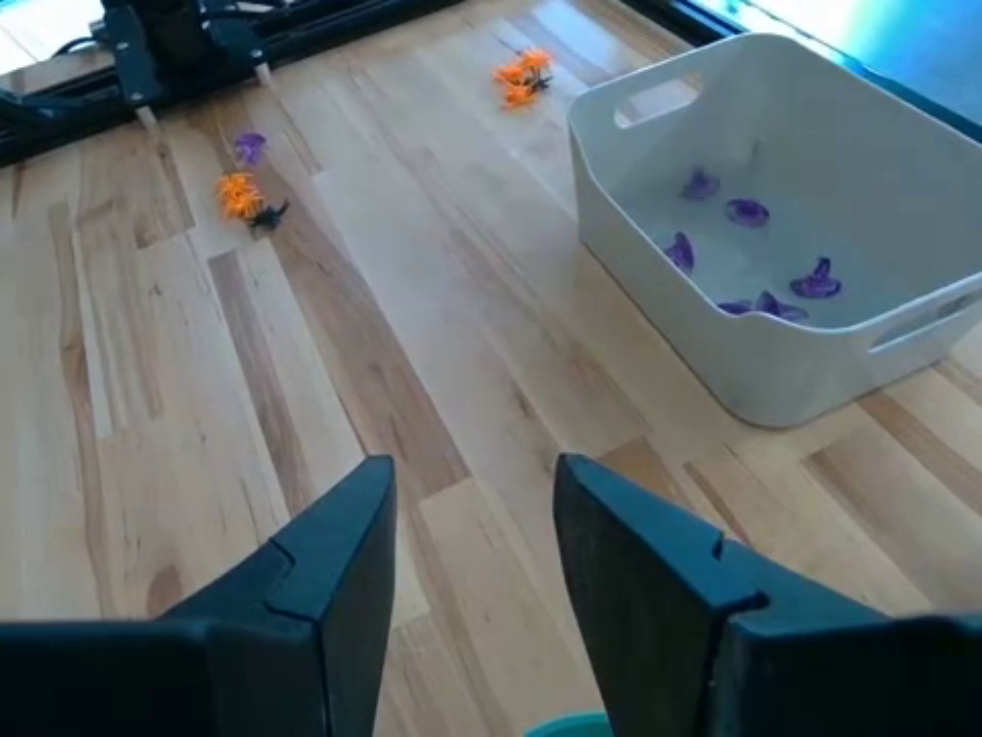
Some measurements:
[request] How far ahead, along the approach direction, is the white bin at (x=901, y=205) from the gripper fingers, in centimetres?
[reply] About 24.3 centimetres
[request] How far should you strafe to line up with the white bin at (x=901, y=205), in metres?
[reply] Right 0.230 metres
